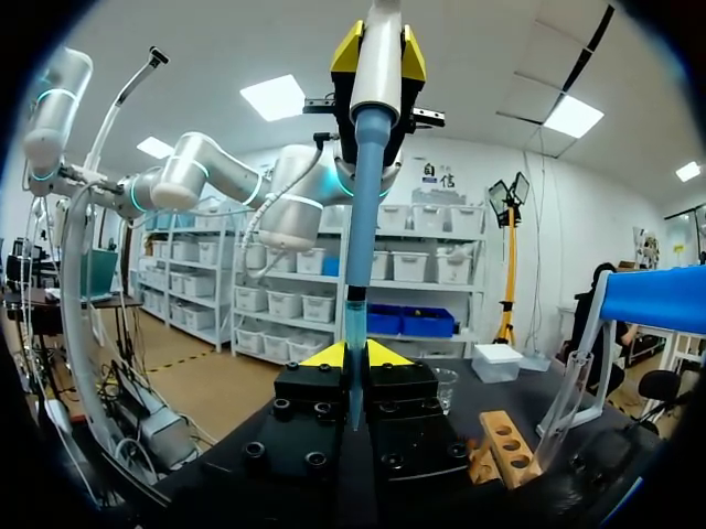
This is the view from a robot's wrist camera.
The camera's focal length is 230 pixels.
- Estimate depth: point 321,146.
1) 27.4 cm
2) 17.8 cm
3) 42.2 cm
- 1) 27.4 cm
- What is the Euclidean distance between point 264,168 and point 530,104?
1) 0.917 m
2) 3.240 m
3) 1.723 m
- 2) 3.240 m
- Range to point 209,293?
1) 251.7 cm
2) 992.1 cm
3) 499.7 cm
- 1) 251.7 cm
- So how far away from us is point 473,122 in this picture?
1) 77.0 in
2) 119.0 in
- 1) 77.0 in
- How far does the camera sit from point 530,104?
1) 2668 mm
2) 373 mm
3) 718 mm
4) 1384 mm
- 4) 1384 mm
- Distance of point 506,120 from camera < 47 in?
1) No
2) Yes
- 1) No
